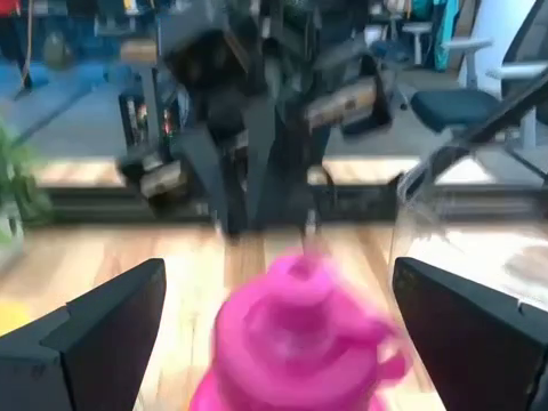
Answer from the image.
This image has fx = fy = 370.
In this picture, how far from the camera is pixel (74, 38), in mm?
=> ~3659 millimetres
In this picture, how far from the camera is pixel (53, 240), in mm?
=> ~414 millimetres
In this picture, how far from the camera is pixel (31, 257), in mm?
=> ~388 millimetres
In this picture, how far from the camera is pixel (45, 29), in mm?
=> ~3558 millimetres
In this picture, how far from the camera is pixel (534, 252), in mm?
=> ~421 millimetres
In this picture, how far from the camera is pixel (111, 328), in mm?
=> ~70 millimetres
